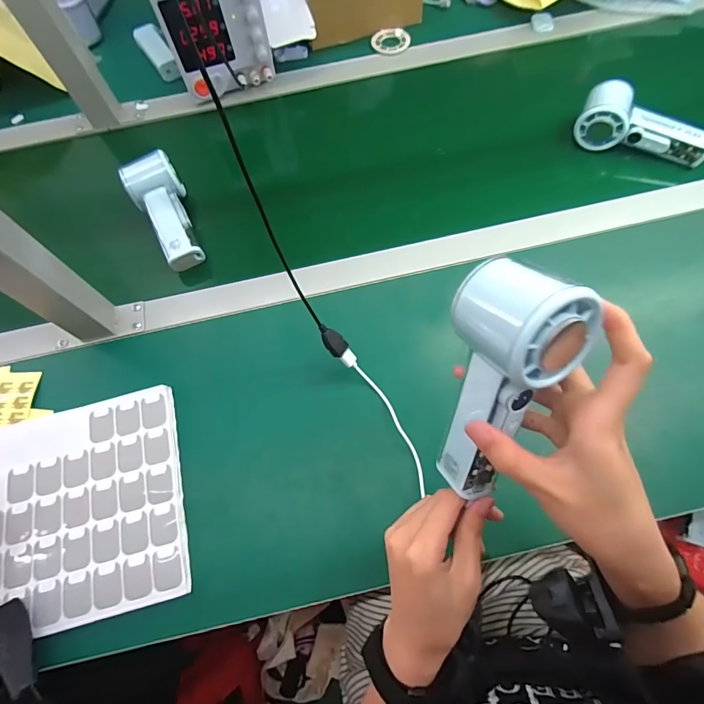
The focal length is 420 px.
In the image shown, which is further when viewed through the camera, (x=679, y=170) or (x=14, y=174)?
(x=14, y=174)

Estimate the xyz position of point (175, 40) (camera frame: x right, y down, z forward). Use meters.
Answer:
(-0.223, -0.395, 0.527)

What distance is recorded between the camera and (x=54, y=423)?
1.397 ft

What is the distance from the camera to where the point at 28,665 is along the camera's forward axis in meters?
0.333

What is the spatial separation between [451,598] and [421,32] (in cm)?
77.7

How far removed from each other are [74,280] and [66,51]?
0.326 metres

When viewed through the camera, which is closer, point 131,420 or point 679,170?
point 131,420

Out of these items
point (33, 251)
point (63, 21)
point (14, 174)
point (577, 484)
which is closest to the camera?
point (577, 484)

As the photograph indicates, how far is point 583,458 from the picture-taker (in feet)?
0.709

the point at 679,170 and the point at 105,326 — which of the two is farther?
the point at 679,170

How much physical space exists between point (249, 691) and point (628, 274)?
3.254 feet

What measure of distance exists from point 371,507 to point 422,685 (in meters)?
0.132

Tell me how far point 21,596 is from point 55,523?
6.1cm

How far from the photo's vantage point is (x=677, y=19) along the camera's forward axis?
0.659 meters

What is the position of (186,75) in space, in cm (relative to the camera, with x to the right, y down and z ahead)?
(-22.8, -37.9, 57.2)

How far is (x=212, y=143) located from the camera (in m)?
0.667

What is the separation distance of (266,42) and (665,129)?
521 millimetres

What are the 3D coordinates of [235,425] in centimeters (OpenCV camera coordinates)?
(-12.0, 7.6, 42.8)

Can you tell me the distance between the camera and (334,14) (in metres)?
0.636

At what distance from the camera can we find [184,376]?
1.461 ft

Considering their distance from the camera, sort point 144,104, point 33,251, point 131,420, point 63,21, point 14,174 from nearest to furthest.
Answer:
1. point 33,251
2. point 131,420
3. point 63,21
4. point 144,104
5. point 14,174

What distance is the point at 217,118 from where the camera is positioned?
2.132 feet

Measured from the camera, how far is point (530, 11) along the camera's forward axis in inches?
25.19
